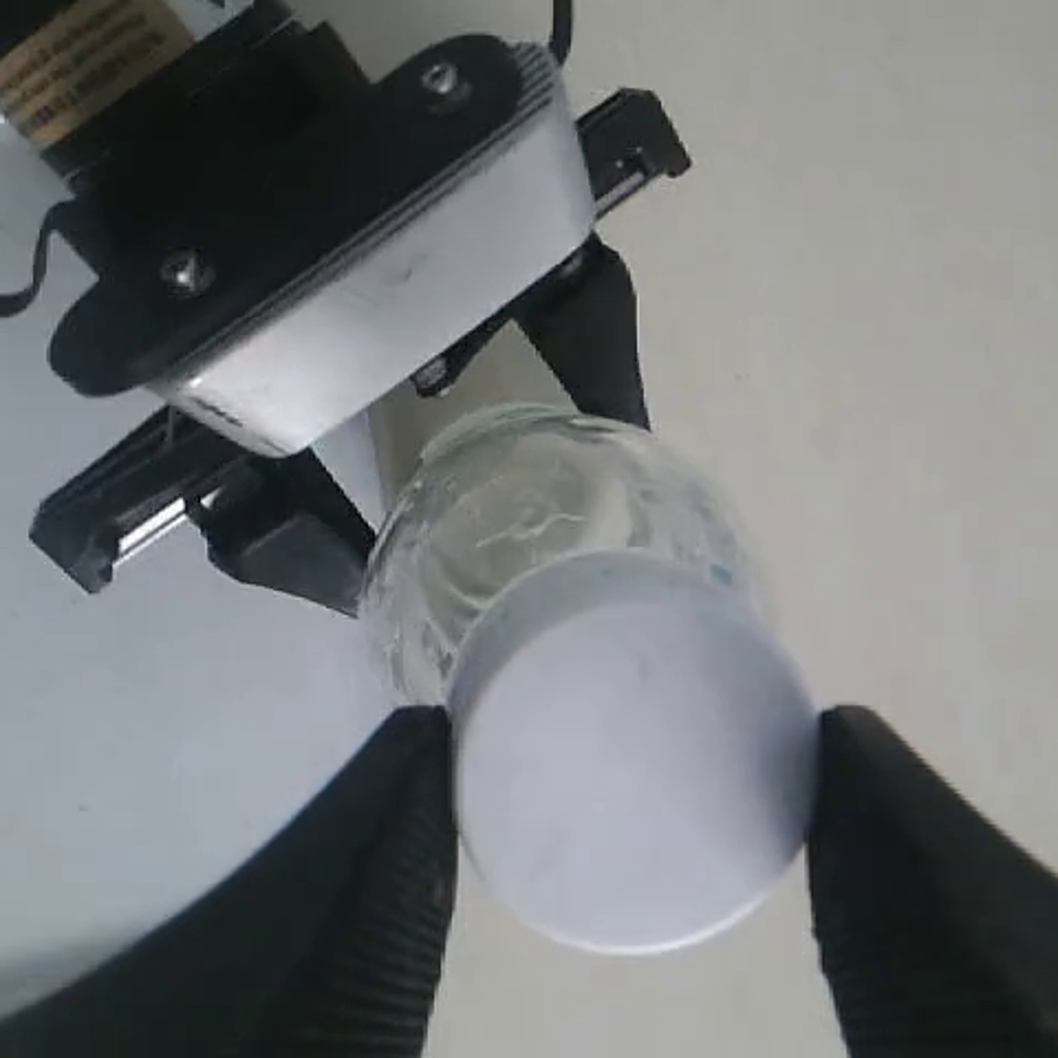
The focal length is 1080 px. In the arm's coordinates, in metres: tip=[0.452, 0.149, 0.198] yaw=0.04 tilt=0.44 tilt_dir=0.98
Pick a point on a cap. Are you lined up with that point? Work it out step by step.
Cap: pixel (627, 752)
Where the gripper would land: (419, 594)
Error right in the image ~ -0.006 m (measured parallel to the ground, though from here the point appears right of the landing spot)
Error up in the image ~ 0.009 m (measured parallel to the ground, though from here the point appears below the landing spot)
Image right, in the arm's axes = (cos(yaw), sin(yaw)) = (cos(0.04), sin(0.04)) = (0.999, 0.040)
Image up, in the arm's axes = (-sin(yaw), cos(yaw)) = (-0.040, 0.999)
Move = error right * image right + error up * image up = -0.006 * (0.999, 0.040) + 0.009 * (-0.040, 0.999) = (-0.006, 0.009) m
New position = tip + move = (0.452, 0.149) + (-0.006, 0.009) = (0.446, 0.158) m
Distance to move = sqrt((-0.006)**2 + 0.009**2) = 0.011 m
Lined up (within 0.02 m)? 0.011 < 0.02, so yes
